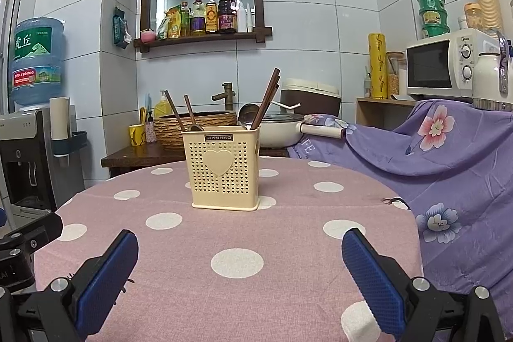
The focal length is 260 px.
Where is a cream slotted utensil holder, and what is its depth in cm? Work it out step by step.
Pixel: (221, 155)
Endpoints: (187, 167), (258, 168)
Size in pixels = √((258 − 187)² + (168 − 167)²) = 71 px
True size ≈ 13.6 cm
Depth = focal length × true size / size in pixels = 260 × 13.6 / 71 = 49.8 cm
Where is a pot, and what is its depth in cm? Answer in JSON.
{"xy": [279, 129], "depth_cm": 96.0}
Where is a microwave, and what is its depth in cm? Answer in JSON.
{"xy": [442, 62], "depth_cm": 68.6}
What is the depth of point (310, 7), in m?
1.248
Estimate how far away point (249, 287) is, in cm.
27.2
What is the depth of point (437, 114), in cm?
65.0
